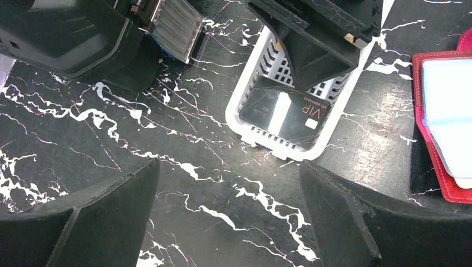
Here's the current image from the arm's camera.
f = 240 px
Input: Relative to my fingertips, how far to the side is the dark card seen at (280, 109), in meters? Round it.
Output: 0.06 m right, approximately.
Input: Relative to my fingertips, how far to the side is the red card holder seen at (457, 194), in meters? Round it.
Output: 0.20 m right, approximately.
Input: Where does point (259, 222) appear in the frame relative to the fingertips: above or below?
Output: In the frame, point (259, 222) is below the fingertips.
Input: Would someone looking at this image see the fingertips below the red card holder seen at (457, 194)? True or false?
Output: False.
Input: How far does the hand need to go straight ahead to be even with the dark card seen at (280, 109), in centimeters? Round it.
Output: Around 12 cm forward.
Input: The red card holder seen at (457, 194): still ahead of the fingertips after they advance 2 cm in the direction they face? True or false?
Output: False
